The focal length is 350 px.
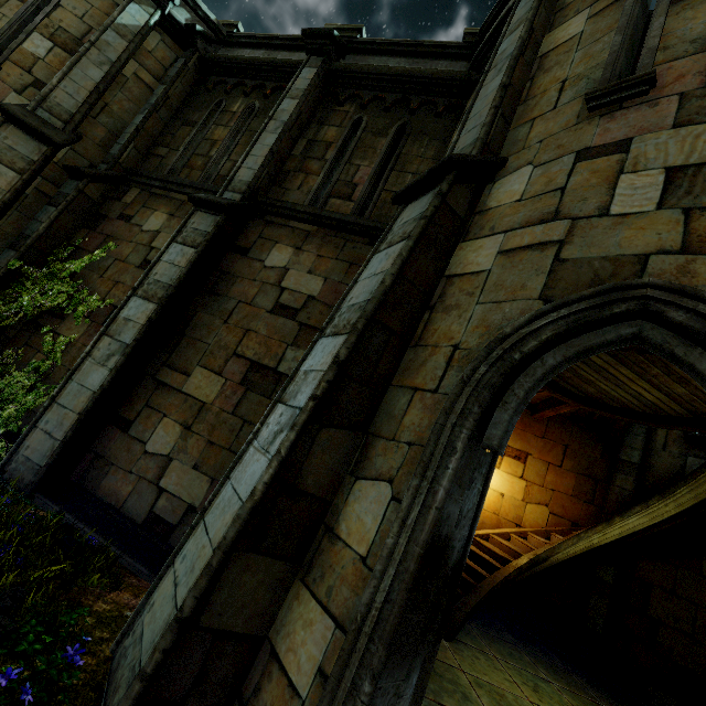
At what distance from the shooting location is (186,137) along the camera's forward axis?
820 cm

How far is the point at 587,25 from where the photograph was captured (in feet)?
13.6

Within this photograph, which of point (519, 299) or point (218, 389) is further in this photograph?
point (218, 389)

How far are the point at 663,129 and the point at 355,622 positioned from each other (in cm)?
435

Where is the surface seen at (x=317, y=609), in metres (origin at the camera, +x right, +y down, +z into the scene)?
(-0.26, 1.84, 2.54)

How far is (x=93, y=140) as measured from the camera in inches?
303

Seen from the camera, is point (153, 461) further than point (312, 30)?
No

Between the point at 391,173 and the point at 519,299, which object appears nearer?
the point at 519,299

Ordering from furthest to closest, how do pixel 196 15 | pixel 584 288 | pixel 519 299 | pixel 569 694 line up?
pixel 196 15
pixel 569 694
pixel 519 299
pixel 584 288

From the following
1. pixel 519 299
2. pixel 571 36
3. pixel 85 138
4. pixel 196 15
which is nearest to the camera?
pixel 519 299

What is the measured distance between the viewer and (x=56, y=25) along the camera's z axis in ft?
24.5

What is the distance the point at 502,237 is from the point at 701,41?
7.52ft

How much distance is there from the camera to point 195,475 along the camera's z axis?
4.84 meters

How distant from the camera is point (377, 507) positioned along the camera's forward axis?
2.65 metres

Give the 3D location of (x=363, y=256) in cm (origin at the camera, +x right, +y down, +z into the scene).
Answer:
(18, -164, 599)

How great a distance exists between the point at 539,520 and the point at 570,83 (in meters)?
9.79

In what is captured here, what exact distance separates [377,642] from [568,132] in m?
4.63

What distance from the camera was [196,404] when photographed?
530cm

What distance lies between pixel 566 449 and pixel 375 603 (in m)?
9.86

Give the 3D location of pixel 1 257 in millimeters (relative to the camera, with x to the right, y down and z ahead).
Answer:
(-6699, -1819, 6730)

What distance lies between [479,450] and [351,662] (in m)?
1.56

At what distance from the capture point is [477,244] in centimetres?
358

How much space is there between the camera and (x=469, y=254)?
358 cm
